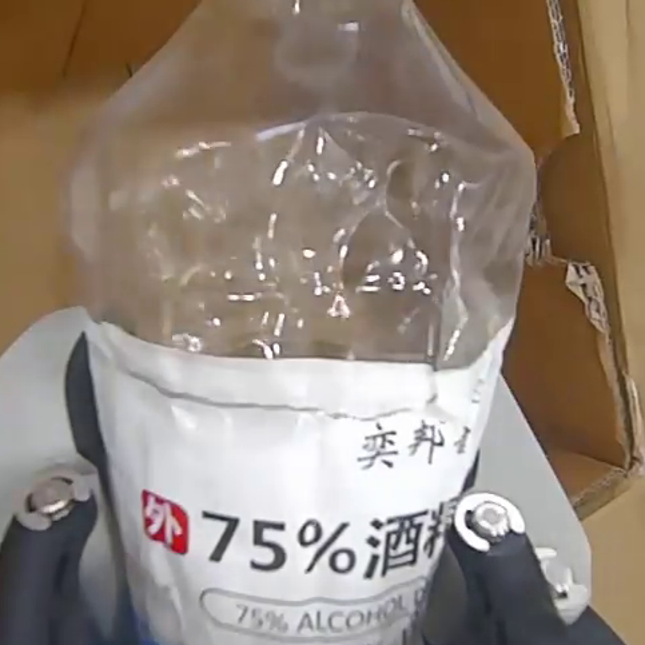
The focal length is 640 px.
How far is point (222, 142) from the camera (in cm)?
7.0
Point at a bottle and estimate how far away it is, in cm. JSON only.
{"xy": [302, 206], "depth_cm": 7.0}
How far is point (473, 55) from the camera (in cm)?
25.9
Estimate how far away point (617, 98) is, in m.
0.23
